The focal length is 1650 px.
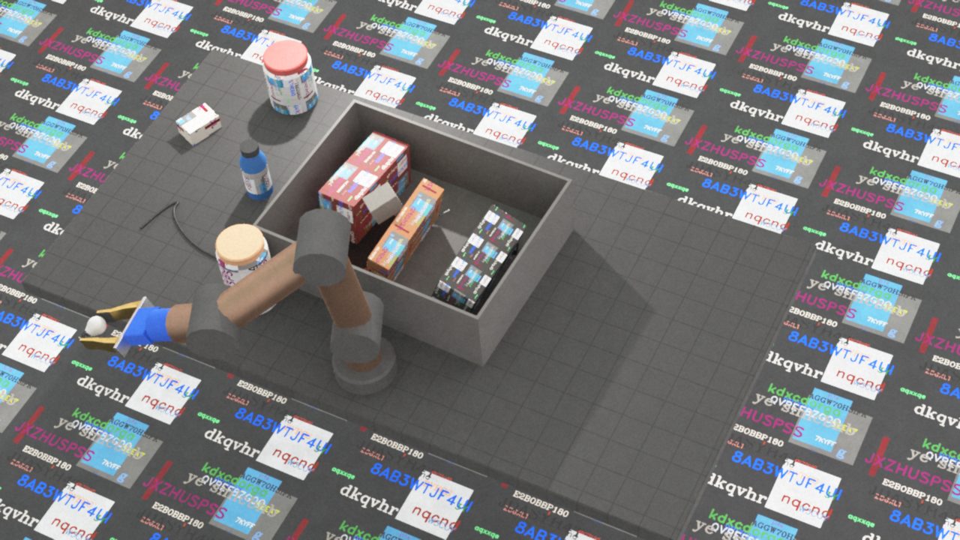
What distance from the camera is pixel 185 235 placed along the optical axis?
2.68 meters

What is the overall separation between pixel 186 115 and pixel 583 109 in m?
1.21

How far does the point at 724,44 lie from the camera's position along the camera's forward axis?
12.691 ft

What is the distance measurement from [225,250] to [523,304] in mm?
464

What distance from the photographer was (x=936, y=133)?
365.3 cm

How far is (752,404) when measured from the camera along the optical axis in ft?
10.65

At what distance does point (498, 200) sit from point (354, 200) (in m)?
0.25

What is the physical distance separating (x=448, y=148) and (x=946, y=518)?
120.5cm

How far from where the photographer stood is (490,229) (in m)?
2.51

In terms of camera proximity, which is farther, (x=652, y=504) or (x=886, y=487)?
(x=886, y=487)

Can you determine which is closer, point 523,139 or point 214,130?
point 214,130

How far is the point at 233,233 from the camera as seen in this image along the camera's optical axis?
8.200ft

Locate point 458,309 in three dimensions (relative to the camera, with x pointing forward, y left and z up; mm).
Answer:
(2409, 31, -58)

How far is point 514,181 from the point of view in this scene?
2.62 m

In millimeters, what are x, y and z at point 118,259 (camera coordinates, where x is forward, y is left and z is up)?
(2667, 586, 18)

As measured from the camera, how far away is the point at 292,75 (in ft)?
9.08

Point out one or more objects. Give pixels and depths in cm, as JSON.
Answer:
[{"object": "jar", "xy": [289, 77], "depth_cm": 276.8}, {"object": "box", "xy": [199, 124], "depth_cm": 279.9}]

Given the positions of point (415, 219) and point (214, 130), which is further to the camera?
point (214, 130)
